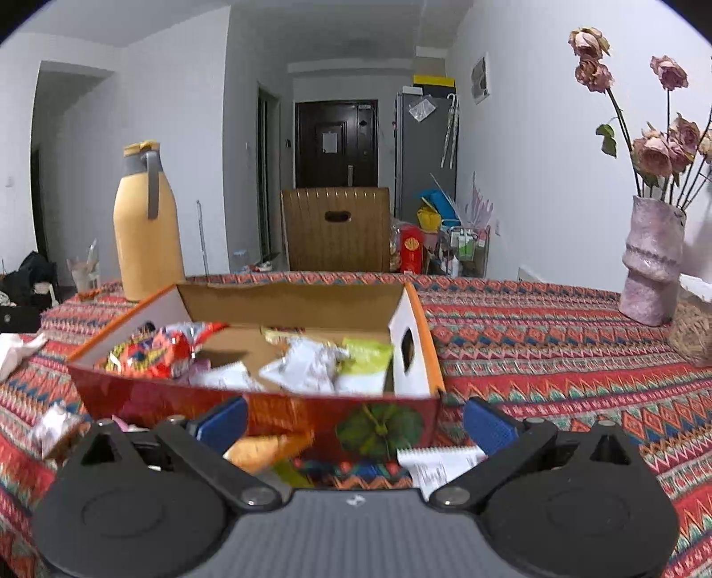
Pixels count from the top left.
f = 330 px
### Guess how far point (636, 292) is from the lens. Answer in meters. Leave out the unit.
0.468

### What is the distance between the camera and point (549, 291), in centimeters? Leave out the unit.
59.7

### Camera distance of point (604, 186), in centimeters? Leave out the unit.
73.2

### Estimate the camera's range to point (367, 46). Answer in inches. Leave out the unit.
123.1

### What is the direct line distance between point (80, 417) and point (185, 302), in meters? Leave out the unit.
0.229

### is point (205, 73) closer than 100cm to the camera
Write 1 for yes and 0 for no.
0

